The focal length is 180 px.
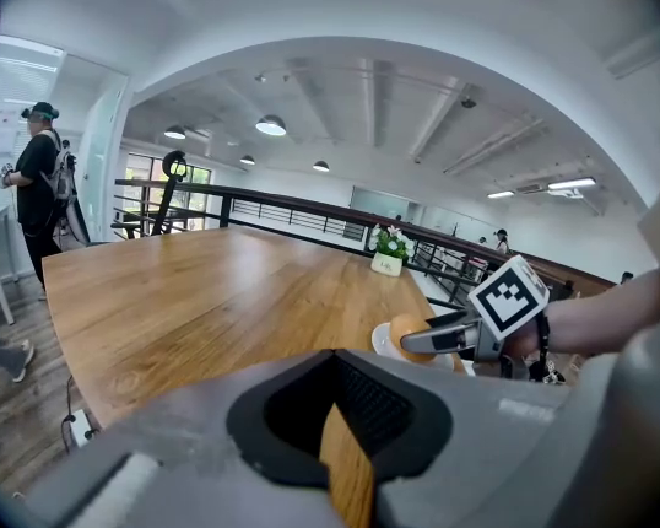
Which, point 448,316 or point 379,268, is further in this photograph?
point 379,268

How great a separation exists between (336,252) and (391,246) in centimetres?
29.8

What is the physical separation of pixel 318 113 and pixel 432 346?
4634 mm

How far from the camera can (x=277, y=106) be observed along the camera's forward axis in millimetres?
3217

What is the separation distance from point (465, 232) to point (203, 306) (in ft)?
19.698

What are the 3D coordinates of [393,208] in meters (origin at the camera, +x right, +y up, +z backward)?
(1.771, 1.546, -4.883)

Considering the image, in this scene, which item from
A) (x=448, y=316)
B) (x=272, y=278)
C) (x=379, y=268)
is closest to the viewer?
(x=448, y=316)

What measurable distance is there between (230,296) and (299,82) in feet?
12.426

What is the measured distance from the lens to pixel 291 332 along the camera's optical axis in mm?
288

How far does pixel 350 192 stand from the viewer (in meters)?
4.925

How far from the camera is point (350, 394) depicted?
89 millimetres

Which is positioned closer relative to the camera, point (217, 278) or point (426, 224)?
point (217, 278)

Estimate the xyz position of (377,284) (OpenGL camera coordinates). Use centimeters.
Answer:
(15.0, -6.5, -57.9)

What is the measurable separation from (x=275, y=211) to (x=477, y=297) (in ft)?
19.852

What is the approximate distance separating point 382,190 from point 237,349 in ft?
17.106

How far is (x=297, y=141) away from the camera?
4774mm

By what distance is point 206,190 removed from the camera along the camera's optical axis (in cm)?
109.9

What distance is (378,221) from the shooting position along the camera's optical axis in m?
0.880

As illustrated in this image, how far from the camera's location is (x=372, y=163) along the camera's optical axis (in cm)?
462.8

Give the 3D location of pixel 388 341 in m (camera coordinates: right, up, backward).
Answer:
(0.099, -0.133, -0.297)

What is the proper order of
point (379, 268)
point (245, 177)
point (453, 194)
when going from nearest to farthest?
point (379, 268) < point (453, 194) < point (245, 177)

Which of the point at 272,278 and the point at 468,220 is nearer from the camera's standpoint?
the point at 272,278

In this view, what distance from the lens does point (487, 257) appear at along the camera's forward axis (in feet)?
2.782
